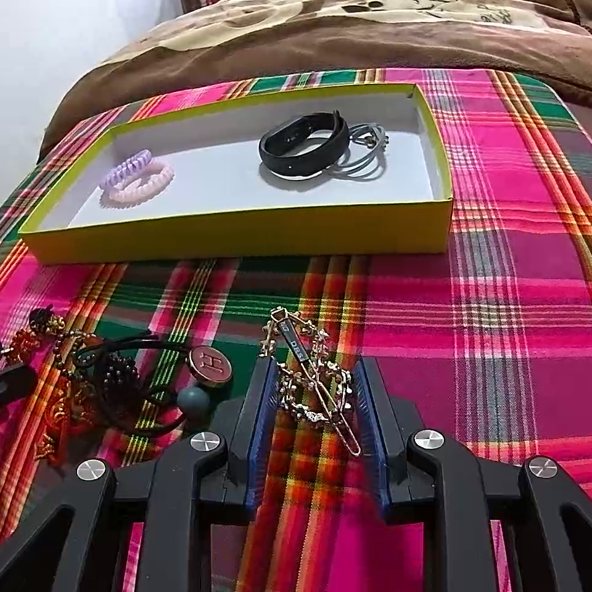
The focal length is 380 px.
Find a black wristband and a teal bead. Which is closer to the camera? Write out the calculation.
Black wristband: pixel (282, 139), depth ≈ 25.6 cm
Teal bead: pixel (193, 400), depth ≈ 13.8 cm
Comparison: 13.8 < 25.6
Closer: teal bead
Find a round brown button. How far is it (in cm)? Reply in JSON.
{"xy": [210, 367], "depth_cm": 14.9}
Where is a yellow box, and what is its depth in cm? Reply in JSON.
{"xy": [203, 222], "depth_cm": 18.2}
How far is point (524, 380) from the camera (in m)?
0.131
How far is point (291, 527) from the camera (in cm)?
11.0
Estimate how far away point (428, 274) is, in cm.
17.5
